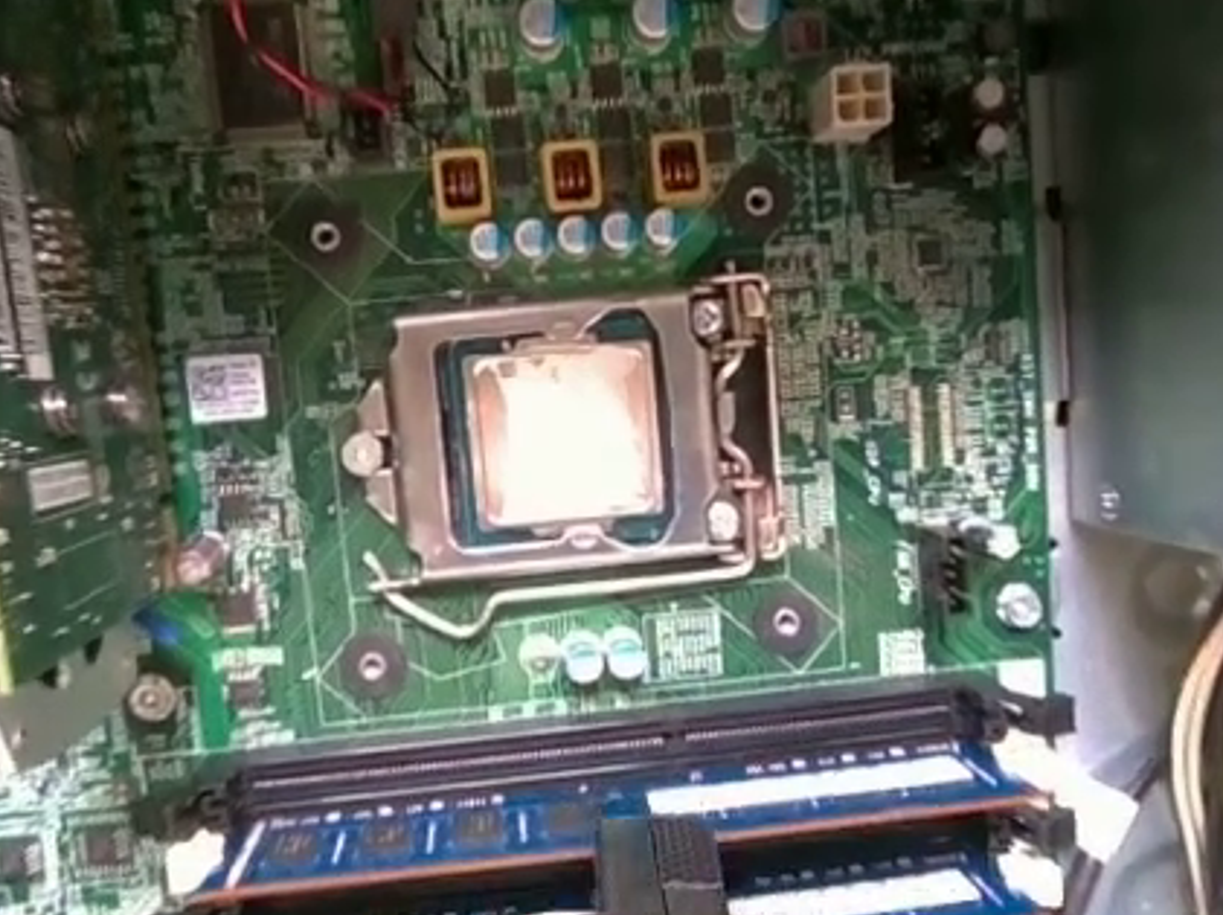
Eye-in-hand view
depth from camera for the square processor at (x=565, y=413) Somewhere near 7.8 in.
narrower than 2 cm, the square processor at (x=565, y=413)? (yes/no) no
